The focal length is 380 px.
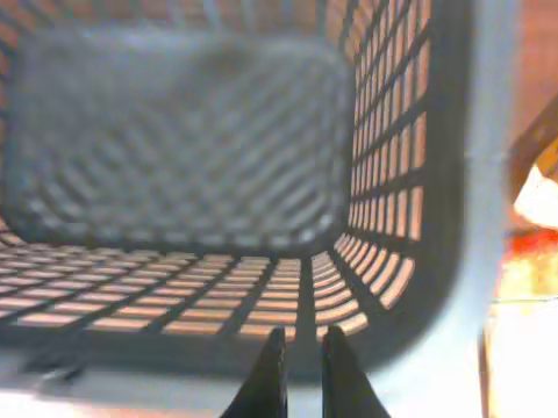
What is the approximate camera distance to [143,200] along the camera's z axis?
41.2cm

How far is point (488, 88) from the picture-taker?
0.136 meters

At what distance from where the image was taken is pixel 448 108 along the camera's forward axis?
152 mm

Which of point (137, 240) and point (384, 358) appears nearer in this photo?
point (384, 358)

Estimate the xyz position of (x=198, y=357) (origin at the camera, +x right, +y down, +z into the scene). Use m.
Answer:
(-0.033, 0.062, 0.161)

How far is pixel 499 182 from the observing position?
134 mm

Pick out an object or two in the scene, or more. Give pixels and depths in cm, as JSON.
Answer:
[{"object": "criss-cross patterned floor", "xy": [177, 139], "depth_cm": 41.0}]

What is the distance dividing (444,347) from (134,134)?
1.238 feet

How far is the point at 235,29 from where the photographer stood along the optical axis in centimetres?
39.6

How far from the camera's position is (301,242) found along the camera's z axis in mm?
395

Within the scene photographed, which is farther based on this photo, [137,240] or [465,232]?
[137,240]

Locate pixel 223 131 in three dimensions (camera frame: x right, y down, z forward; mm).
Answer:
(-57, -82, 406)

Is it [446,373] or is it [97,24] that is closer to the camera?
[446,373]

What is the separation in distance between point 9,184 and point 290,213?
29.9 cm

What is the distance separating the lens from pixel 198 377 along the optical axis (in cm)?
15.0

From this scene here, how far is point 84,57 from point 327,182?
292mm

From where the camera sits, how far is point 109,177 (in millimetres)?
416

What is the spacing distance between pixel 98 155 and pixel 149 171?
0.058 metres
